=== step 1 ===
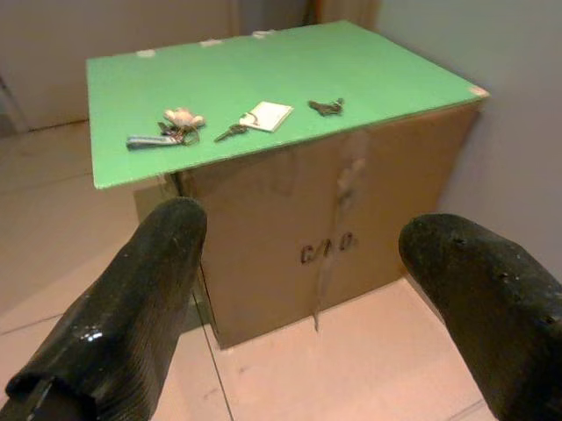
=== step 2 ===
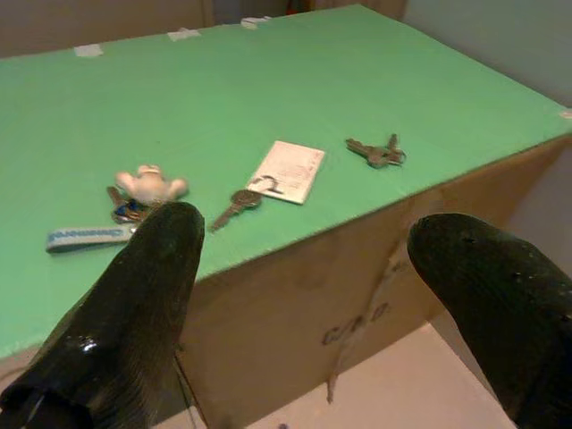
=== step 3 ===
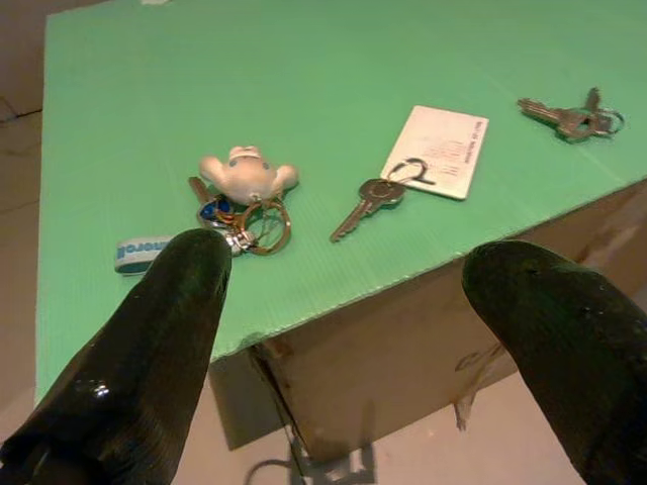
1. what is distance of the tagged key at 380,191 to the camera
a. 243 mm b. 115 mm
a. 243 mm
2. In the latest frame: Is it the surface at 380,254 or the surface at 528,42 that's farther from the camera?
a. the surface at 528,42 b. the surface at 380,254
a. the surface at 528,42
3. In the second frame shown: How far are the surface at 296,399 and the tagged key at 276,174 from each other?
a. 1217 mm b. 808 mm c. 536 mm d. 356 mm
c. 536 mm
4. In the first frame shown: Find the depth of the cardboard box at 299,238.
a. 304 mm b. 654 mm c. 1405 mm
b. 654 mm
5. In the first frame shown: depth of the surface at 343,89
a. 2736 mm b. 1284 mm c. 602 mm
c. 602 mm
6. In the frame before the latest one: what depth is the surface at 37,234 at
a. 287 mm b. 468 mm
a. 287 mm
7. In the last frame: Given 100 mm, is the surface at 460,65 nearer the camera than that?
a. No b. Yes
a. No
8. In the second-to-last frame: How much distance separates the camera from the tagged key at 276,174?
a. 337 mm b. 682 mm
a. 337 mm
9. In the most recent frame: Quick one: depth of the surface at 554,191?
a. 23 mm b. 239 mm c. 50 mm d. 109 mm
b. 239 mm
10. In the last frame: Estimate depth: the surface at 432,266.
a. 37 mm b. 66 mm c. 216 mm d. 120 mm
c. 216 mm
